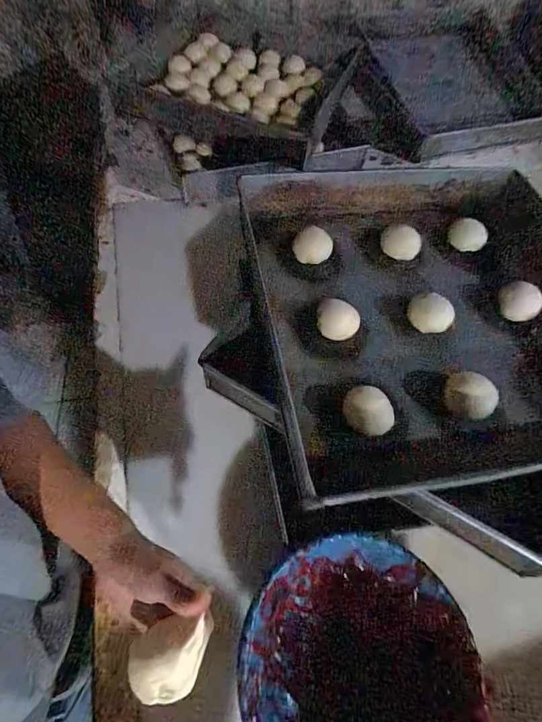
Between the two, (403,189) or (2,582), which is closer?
(2,582)

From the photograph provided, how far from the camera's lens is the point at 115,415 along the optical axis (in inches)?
20.21

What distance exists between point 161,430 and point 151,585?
0.728 ft

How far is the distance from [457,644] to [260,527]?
0.22 m

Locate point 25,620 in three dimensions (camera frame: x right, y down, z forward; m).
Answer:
(-0.216, 0.228, 0.331)

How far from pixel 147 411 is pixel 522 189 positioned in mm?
568

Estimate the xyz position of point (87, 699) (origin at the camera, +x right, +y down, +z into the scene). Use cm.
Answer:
(-23.4, 43.1, 48.0)

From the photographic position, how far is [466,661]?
0.35 meters

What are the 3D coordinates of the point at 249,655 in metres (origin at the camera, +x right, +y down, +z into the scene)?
(-0.019, 0.268, 0.343)

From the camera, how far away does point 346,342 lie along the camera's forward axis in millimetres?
434

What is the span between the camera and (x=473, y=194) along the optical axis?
1.769ft

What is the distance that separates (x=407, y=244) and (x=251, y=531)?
0.41 metres

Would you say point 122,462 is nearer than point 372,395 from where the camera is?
No

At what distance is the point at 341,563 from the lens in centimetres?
39.7

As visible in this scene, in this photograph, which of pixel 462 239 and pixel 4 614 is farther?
pixel 462 239

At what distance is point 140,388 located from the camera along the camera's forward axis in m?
0.53

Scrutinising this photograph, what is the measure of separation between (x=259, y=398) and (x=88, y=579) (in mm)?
268

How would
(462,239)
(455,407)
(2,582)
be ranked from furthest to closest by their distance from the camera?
(462,239) → (455,407) → (2,582)

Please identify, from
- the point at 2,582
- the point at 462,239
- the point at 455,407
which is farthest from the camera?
the point at 462,239

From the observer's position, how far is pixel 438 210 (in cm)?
56.2

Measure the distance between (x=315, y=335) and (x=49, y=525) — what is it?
33.3 centimetres

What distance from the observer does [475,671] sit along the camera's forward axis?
0.34 meters

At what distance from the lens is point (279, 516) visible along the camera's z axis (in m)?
0.44
